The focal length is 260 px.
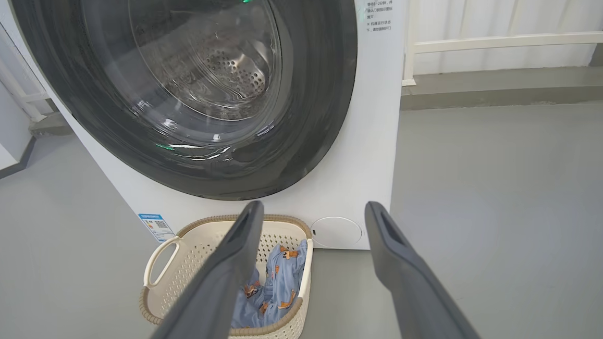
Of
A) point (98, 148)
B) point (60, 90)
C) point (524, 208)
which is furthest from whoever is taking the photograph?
point (524, 208)

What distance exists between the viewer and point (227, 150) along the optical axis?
0.423 m

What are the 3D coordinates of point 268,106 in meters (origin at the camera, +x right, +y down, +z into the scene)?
(-0.051, -0.098, 0.403)

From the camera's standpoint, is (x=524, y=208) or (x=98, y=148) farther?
(x=524, y=208)

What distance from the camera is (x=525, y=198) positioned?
2.061 ft

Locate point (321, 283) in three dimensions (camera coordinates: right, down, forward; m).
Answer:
(0.043, 0.233, 0.532)

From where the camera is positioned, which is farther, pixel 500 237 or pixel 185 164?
pixel 500 237

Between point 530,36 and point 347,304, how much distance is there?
1256 millimetres

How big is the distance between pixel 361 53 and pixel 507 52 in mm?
1257

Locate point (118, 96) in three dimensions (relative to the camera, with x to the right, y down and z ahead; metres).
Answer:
(-0.293, -0.118, 0.411)

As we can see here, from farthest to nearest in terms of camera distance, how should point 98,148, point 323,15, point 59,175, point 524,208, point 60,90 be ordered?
point 59,175, point 524,208, point 98,148, point 60,90, point 323,15

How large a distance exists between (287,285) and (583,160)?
912 millimetres

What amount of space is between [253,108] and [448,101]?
963 millimetres

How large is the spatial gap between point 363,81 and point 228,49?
0.212 metres

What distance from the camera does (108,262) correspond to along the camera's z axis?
659mm

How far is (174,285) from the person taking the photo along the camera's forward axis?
1.599 ft

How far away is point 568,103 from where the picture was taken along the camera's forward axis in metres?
0.974

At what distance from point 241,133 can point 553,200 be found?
0.753 m

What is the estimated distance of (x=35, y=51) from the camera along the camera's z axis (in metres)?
0.356

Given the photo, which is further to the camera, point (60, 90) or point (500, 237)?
point (500, 237)

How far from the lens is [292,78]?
33.0 cm

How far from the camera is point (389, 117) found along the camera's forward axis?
0.361 meters

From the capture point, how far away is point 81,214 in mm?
839
